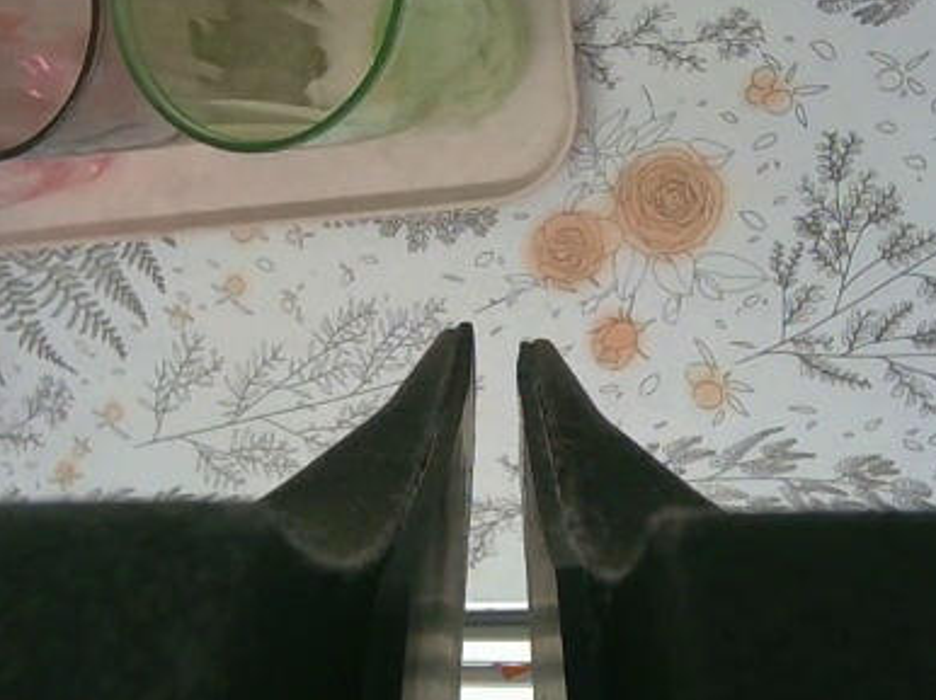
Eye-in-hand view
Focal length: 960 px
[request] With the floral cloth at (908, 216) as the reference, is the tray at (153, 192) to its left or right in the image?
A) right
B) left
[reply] B
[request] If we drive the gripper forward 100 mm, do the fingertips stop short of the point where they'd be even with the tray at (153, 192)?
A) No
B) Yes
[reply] B
